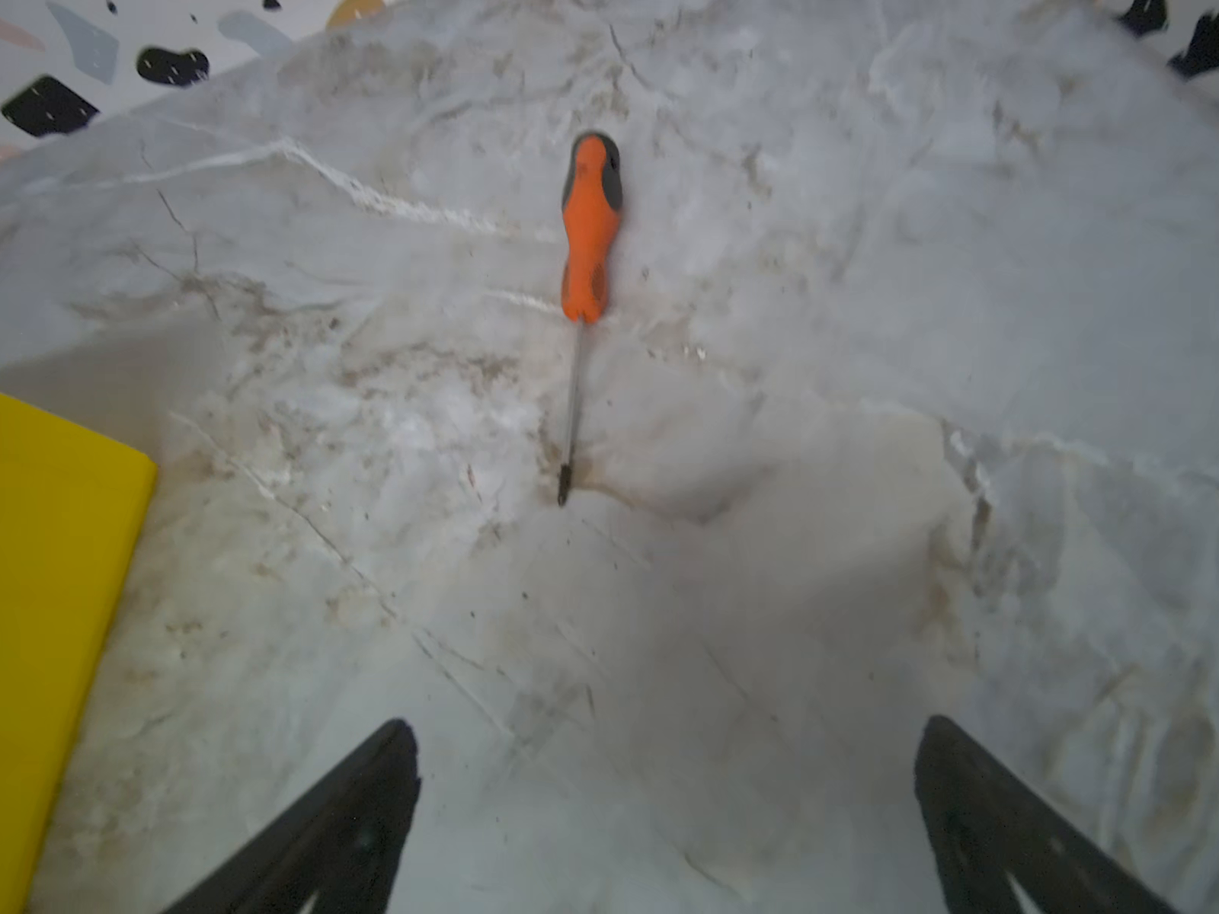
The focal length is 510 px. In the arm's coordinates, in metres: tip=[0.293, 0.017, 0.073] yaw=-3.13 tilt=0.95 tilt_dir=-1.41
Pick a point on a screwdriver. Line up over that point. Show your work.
Screwdriver: pixel (595, 188)
Where the gripper would land: (712, 742)
Gap right in the image ~ -0.041 m
Gap up in the image ~ 0.191 m
Image right, in the arm's axes = (cos(yaw), sin(yaw)) = (cos(-3.13), sin(-3.13)) = (-1.000, -0.012)
Image up, in the arm's axes = (-sin(yaw), cos(yaw)) = (0.012, -1.000)
Move = gap right * image right + gap up * image up = -0.041 * (-1.000, -0.012) + 0.191 * (0.012, -1.000) = (0.043, -0.191) m
New position = tip + move = (0.293, 0.017) + (0.043, -0.191) = (0.336, -0.174) m
Length of the move = sqrt(0.043**2 + (-0.191)**2) = 0.196 m
Lined up before the move (within 0.02 m)? 0.196 >= 0.02, so no
